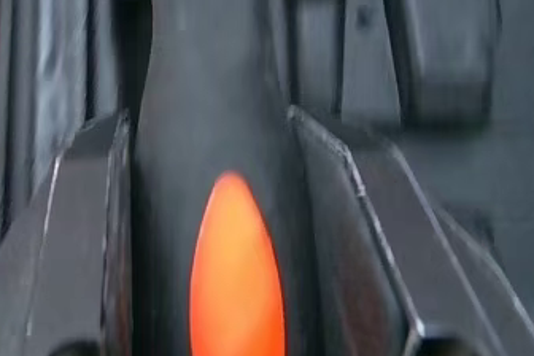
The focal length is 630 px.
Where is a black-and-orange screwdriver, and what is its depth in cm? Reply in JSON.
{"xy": [231, 313], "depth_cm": 7.1}
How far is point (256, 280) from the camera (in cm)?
7.2
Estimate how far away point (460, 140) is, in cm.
12.1
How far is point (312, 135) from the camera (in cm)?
8.5
